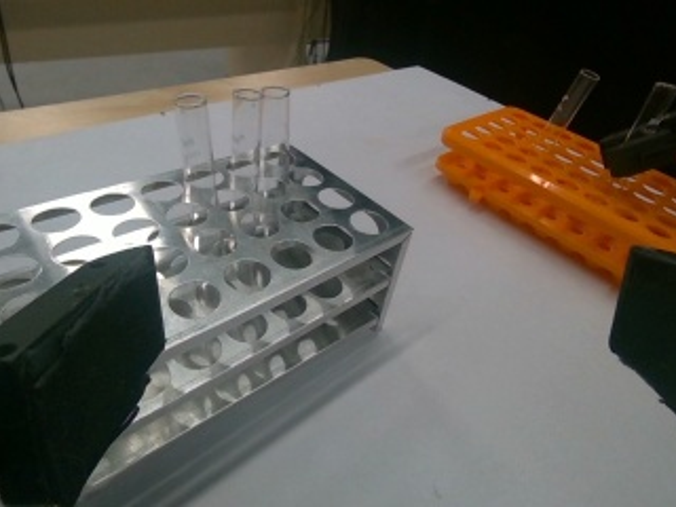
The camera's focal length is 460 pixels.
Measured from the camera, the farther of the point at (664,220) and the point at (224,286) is the point at (664,220).
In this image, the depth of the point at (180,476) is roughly 190 millimeters.
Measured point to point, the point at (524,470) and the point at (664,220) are 224 millimeters apart.
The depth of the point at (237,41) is 1698 millimeters.
